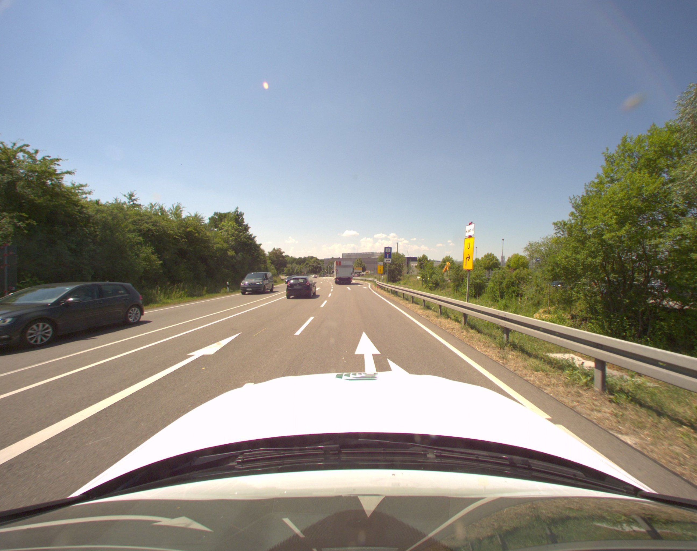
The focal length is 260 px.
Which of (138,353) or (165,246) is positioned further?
(165,246)

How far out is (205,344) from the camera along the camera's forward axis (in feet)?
19.1

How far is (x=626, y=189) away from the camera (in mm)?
10306

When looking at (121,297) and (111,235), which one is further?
(111,235)

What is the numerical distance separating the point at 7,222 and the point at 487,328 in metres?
18.1

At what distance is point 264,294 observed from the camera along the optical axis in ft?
73.1

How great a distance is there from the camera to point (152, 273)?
18.3 meters

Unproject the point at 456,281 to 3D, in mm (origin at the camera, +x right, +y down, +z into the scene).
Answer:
(13446, 969, 33929)

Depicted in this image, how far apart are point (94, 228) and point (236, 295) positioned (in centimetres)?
970

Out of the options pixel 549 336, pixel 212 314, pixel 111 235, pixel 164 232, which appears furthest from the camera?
pixel 164 232

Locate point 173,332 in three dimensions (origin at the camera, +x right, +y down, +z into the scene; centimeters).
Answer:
(-499, 160, 725)

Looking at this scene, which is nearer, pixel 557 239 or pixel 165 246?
pixel 557 239

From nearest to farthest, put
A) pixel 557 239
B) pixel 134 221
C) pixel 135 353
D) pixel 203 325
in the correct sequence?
pixel 135 353, pixel 203 325, pixel 557 239, pixel 134 221

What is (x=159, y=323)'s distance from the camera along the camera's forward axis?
8.79 meters

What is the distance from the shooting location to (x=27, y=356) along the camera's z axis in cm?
521

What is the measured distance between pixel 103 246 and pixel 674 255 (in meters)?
26.7

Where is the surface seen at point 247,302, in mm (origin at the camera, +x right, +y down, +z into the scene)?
(-6113, 1645, 15016)

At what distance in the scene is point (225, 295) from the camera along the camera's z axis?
21.3m

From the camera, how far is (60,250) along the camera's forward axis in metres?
12.3

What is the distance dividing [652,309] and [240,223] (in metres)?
36.0

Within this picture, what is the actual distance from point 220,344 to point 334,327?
3.02 meters

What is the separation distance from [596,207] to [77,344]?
18039mm

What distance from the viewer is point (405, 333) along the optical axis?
6601mm
